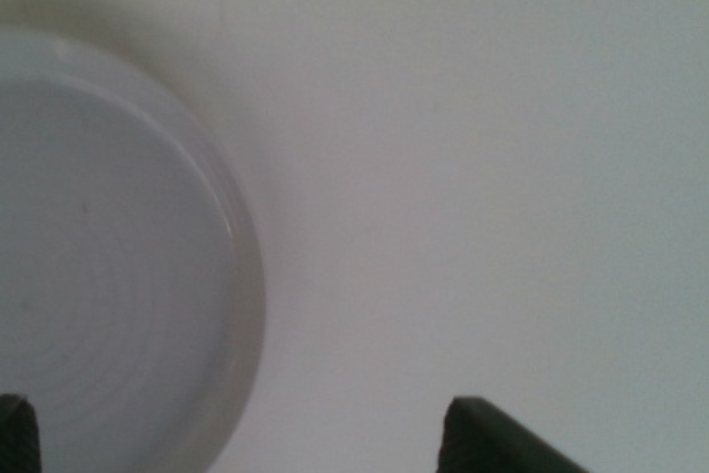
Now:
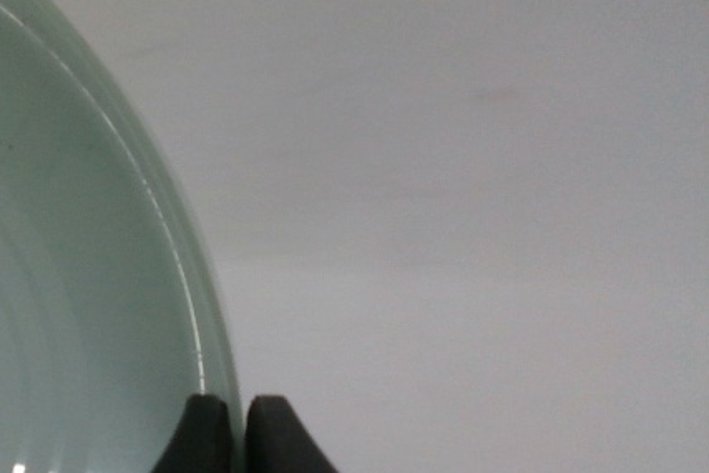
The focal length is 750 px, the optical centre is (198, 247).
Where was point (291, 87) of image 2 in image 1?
out of view
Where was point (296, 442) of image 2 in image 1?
on the gripper
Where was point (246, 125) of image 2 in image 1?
out of view
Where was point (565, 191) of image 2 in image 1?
out of view
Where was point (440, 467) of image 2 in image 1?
out of view
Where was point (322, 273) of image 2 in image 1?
out of view
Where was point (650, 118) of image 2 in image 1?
out of view
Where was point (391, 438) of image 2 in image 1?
out of view
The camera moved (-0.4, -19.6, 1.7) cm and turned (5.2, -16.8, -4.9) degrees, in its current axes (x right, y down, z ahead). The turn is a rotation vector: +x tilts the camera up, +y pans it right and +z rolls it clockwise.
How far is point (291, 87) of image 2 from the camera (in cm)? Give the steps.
Match in image 1: out of view, so can't triangulate
Depth ~ 27.1 cm
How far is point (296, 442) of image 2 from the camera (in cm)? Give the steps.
Match in image 1: it moves with the camera, so can't triangulate
Depth ~ 9.8 cm
